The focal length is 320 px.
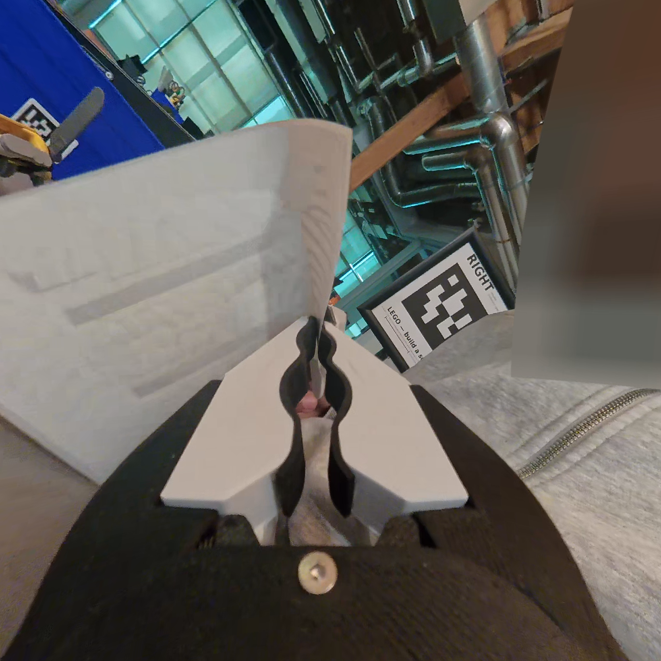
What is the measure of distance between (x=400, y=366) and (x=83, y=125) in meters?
0.673

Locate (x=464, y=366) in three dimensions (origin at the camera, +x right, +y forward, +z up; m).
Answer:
(0.127, 0.309, -0.036)

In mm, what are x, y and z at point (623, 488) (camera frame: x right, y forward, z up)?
(146, 159, -80)

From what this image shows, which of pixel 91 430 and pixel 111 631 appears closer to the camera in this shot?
pixel 111 631

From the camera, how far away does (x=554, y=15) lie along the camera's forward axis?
252.3cm

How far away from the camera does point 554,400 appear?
217mm

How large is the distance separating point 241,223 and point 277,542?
164mm

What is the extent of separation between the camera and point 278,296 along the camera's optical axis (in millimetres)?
133

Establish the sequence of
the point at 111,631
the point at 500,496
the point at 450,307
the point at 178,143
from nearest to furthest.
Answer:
1. the point at 111,631
2. the point at 500,496
3. the point at 178,143
4. the point at 450,307

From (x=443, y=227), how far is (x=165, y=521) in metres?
4.344

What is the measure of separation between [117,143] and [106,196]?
0.285 metres

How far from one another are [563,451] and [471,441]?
15.7cm

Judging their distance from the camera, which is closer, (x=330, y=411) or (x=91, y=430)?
(x=91, y=430)

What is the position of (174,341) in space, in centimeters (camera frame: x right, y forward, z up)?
(-6.1, 12.5, -0.5)

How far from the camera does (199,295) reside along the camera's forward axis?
0.401ft

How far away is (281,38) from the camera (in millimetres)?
5270

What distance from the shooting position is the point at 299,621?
42mm

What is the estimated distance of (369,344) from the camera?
3.357 metres

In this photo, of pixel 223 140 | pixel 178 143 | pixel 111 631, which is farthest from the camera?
pixel 178 143

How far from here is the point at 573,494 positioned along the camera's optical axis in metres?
0.167

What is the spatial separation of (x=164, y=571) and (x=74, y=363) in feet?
0.317

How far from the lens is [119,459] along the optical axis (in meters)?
0.132

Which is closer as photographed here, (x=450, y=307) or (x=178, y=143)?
(x=178, y=143)
